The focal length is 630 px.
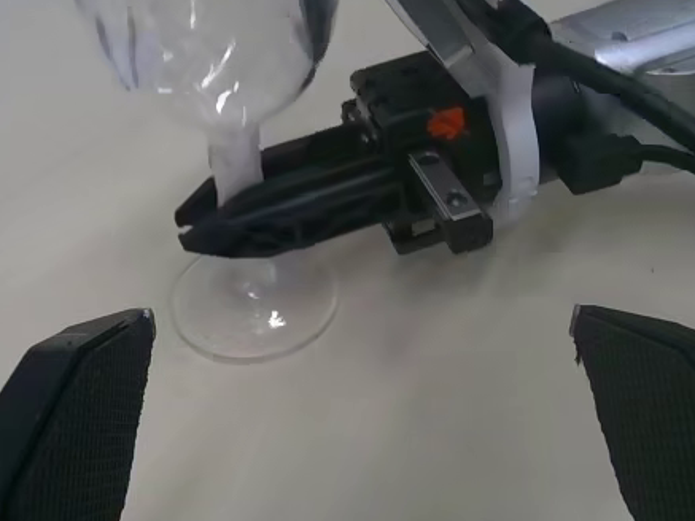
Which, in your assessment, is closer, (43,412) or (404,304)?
(43,412)

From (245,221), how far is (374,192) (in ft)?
0.14

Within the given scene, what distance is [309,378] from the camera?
230mm

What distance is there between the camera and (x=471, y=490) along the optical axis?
0.659 feet

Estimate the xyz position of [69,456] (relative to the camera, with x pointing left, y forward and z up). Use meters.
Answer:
(0.031, 0.068, -0.022)

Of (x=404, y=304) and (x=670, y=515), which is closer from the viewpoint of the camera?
(x=670, y=515)

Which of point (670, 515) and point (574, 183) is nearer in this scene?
point (670, 515)

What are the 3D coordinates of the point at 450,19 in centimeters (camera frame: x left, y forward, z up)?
(-2.7, 16.9, 6.4)

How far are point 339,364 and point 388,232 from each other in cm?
5.3

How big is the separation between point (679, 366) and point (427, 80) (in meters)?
0.15

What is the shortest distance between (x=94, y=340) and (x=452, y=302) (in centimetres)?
19.2

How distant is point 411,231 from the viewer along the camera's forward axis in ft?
0.76

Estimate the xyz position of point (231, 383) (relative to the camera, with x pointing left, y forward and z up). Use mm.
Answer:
(43, 228, -46)

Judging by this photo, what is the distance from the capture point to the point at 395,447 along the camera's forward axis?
212 mm

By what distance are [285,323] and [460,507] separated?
3.73 inches

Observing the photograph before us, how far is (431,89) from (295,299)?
0.330ft

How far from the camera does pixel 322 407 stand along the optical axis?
0.22 m

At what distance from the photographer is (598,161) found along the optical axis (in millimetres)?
204

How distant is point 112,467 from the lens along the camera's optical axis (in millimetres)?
80

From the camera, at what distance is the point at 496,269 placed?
269mm

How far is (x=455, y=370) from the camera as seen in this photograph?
0.766 feet
